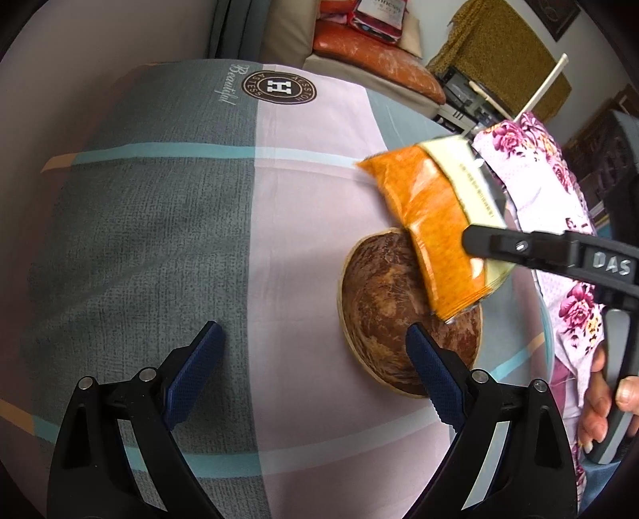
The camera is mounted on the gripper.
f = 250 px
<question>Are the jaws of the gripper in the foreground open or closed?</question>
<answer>The jaws of the gripper are open.</answer>
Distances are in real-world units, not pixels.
<question>how far between the point at (218, 98) and the point at (447, 362)</question>
<answer>26.1 cm</answer>
<question>What's the depth of the wrapper at pixel (435, 223) in this frame?</question>
<answer>13.5 cm</answer>
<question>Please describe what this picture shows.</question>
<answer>A black gripper is positioned over a surface covered with grey, pale pink and blue fabric, on which an orange packet rests against a brown bowl, while a hand holds a black and grey tool on the right.</answer>
<question>distance from the bowl at pixel (383, 304) to the wrapper at pixel (435, 223)?</question>
<answer>6.0 cm</answer>
<question>At what distance from the camera does the bowl at pixel (383, 304) appear?</question>
<answer>15.1 cm</answer>
